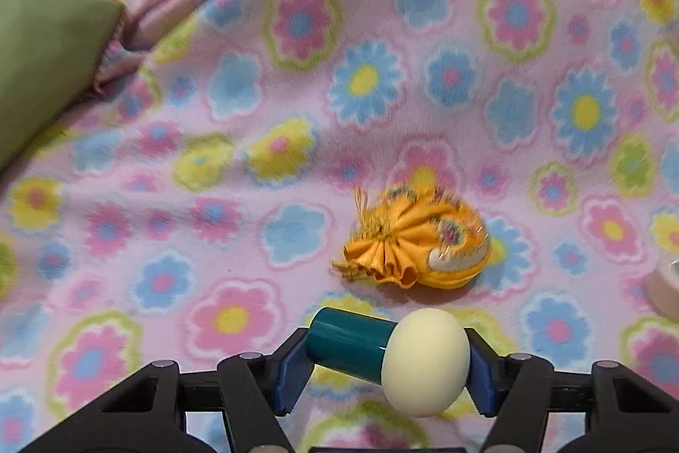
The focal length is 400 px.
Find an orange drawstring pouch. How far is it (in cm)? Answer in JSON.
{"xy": [417, 243], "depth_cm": 22.3}
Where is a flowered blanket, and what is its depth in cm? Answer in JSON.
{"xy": [438, 56], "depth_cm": 28.7}
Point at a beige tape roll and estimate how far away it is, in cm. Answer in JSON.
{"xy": [677, 289], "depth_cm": 20.7}
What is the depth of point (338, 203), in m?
0.297
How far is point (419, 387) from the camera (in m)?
0.115
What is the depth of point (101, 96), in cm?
31.6
